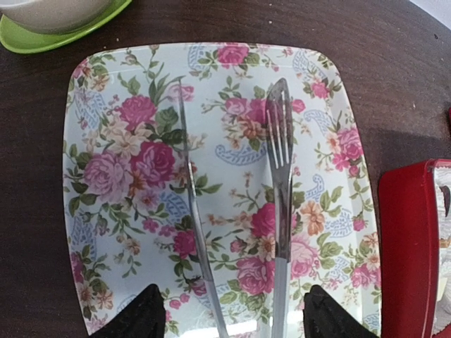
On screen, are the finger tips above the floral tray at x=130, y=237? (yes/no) No
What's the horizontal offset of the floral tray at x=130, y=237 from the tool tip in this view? Left: 0.064 metres
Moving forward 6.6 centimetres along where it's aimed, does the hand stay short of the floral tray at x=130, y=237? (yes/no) No
